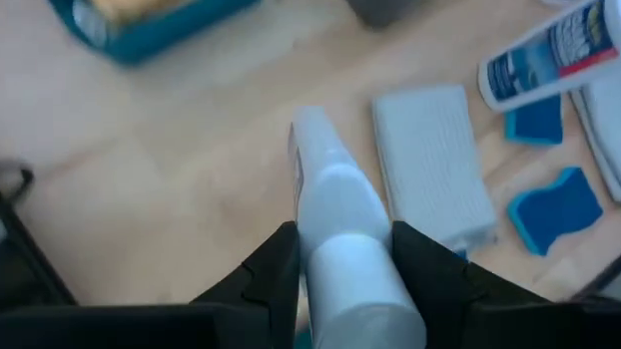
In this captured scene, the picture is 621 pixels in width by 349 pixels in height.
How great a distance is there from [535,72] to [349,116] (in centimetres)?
18.4

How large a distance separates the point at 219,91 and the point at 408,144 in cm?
20.1

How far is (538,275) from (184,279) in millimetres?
399

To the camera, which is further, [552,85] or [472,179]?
[472,179]

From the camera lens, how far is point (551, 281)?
382mm

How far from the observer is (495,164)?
0.38 m

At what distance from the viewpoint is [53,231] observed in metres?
0.29

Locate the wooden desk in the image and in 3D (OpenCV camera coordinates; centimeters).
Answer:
[189, 165], at (-11.7, -0.9, 31.3)

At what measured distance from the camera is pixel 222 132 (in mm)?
321

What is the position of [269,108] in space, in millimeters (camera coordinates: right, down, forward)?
(-42, -68, 332)

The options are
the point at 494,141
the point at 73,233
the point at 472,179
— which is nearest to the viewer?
the point at 73,233

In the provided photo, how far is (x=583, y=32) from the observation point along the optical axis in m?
0.26

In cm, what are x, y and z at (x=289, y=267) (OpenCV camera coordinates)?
(-0.5, 2.2, 7.7)

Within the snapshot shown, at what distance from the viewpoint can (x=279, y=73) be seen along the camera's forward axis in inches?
13.24

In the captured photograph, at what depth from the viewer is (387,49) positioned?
14.25 inches

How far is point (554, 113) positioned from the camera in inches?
15.04

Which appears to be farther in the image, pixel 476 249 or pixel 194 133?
pixel 476 249

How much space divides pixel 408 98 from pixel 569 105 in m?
0.23
